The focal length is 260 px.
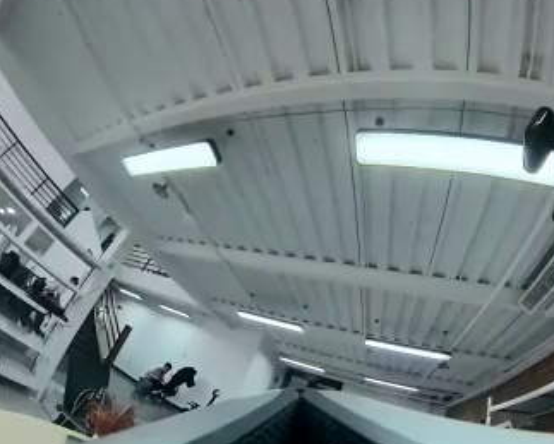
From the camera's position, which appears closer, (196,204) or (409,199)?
(409,199)

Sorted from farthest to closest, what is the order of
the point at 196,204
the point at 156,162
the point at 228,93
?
1. the point at 196,204
2. the point at 156,162
3. the point at 228,93

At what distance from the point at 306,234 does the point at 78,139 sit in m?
3.224

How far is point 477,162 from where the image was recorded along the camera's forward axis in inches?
43.10

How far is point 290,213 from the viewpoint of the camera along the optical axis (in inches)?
101.31

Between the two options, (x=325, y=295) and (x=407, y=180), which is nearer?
(x=407, y=180)

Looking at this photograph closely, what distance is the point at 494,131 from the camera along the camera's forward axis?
1.238 m

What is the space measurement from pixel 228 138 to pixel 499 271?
108.61 inches

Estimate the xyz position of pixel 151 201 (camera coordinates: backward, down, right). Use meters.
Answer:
(-3.455, -0.313, -1.731)

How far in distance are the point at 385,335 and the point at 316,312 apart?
4.029 feet

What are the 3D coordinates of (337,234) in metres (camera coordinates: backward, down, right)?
(-2.521, 0.112, 0.594)

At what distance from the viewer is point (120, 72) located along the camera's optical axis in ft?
6.561

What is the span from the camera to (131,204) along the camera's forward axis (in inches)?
148.74

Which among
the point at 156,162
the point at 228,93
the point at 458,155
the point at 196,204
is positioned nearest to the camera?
the point at 458,155

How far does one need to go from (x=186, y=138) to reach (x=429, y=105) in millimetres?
1989

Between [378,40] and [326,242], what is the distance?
1895 millimetres

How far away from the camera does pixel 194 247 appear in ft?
12.480

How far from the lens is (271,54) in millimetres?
1521

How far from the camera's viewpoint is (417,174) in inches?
66.86

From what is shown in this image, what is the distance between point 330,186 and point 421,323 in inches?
98.29

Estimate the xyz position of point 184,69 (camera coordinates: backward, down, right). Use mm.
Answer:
(-1806, -1159, -697)

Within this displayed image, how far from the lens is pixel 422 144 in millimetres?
1187

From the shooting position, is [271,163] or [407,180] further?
[271,163]
